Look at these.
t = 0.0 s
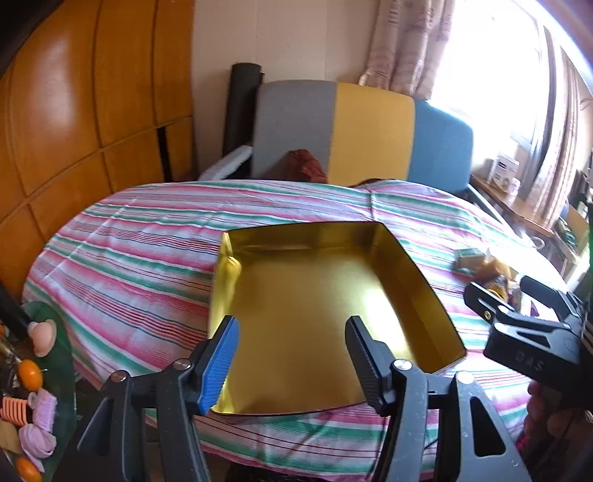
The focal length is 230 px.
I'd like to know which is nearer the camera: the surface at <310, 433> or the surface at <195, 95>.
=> the surface at <310, 433>
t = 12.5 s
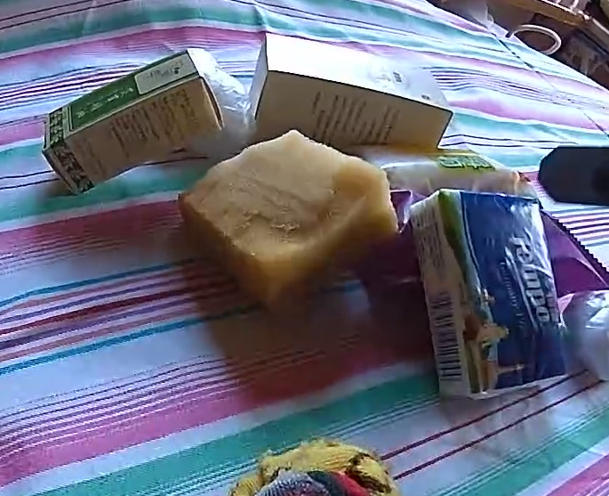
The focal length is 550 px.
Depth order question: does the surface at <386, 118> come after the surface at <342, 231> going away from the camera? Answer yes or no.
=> yes
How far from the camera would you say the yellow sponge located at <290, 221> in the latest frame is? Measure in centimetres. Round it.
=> 19 centimetres
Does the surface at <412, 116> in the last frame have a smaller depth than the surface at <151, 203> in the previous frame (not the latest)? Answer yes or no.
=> yes
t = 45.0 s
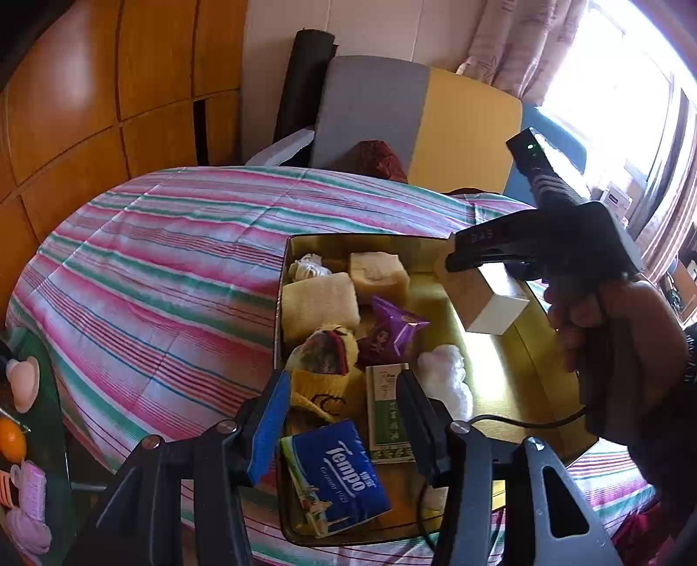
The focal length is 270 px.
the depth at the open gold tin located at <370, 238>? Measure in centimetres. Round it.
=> 30 centimetres
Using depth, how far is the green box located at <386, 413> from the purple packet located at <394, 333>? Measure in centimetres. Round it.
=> 7 centimetres
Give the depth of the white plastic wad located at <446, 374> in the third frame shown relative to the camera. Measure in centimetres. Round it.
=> 19 centimetres
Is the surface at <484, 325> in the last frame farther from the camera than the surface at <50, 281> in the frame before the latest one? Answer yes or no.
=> yes
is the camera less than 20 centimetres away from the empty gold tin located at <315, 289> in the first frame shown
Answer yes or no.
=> no
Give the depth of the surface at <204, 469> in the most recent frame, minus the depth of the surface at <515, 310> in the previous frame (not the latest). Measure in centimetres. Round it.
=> -13 centimetres
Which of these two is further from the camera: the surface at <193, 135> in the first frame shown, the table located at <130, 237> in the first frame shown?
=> the surface at <193, 135> in the first frame shown
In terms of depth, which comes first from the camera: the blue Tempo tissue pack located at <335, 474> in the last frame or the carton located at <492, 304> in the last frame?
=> the blue Tempo tissue pack
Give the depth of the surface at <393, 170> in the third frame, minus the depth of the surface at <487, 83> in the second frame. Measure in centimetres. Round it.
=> 34 centimetres
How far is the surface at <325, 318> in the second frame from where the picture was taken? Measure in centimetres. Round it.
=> 21 centimetres
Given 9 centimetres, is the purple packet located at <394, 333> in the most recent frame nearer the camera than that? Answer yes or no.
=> no
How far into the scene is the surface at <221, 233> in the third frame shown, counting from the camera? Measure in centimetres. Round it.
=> 35 centimetres
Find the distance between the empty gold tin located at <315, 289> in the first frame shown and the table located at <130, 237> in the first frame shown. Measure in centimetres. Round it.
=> 42 centimetres
